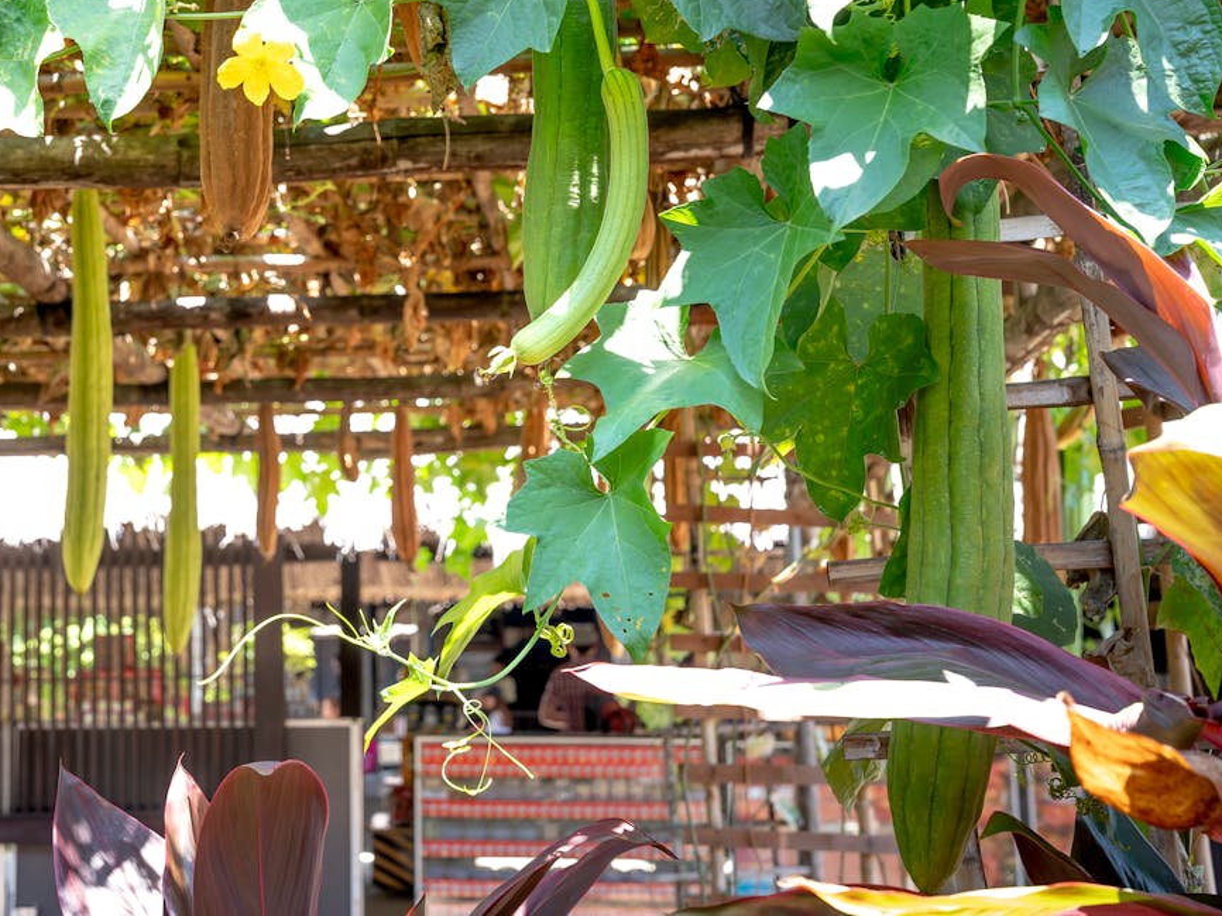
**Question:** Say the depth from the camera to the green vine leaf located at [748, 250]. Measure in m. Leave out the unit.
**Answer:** 1.899

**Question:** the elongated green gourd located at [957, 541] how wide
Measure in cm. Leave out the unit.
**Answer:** 8.0

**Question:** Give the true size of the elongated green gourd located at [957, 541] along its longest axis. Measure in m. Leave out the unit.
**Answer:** 0.528

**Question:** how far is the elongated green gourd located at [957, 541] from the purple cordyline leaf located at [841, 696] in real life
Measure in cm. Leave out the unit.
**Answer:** 35.3

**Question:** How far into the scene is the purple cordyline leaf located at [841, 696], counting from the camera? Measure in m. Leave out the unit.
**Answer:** 1.673

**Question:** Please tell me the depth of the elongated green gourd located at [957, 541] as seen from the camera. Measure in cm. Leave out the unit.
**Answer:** 198.3

